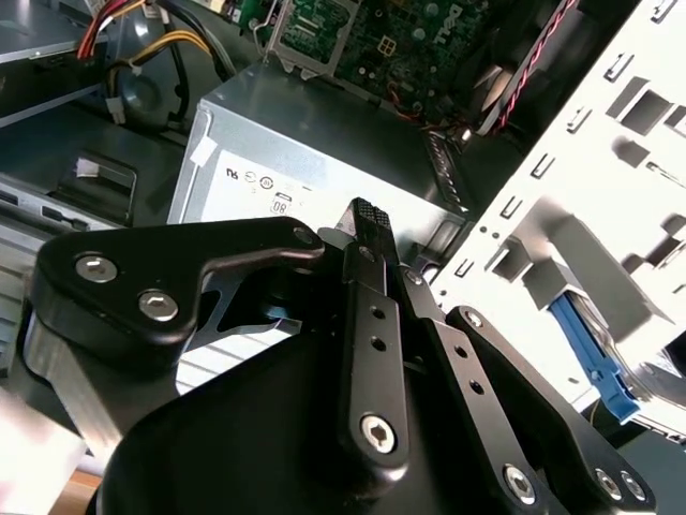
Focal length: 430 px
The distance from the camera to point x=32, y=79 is 9.7 in.
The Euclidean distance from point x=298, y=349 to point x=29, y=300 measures 1.9 in.
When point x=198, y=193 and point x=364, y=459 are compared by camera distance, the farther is point x=198, y=193.
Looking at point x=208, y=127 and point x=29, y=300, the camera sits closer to point x=29, y=300.
